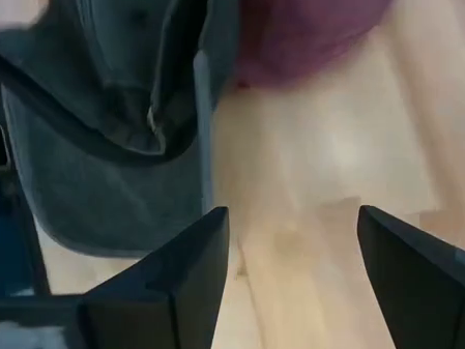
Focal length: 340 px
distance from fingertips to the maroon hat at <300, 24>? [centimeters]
~15 cm.

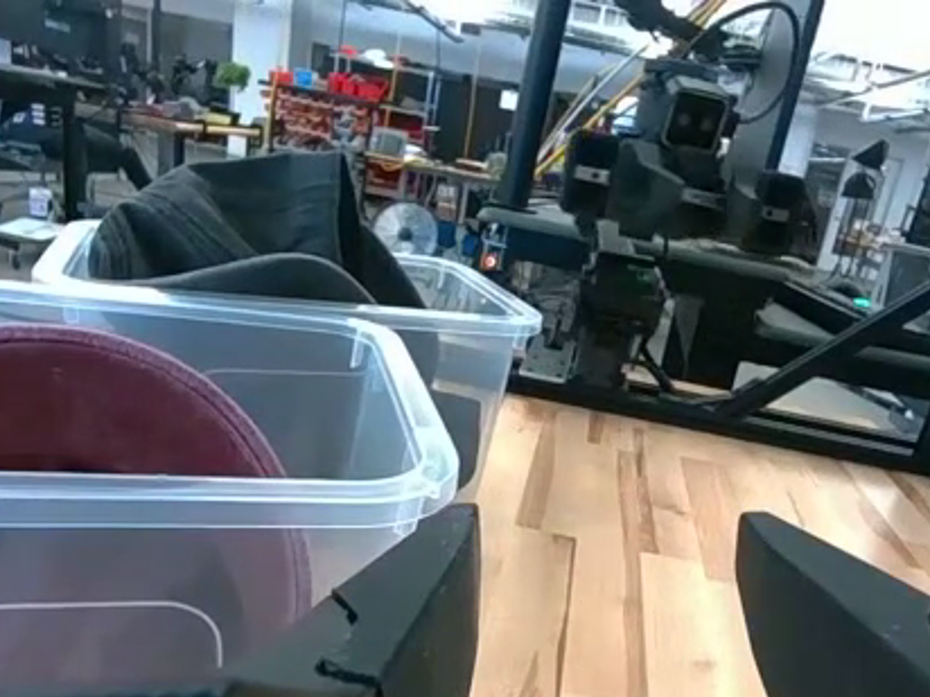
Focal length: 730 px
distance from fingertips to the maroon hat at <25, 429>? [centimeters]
~21 cm.

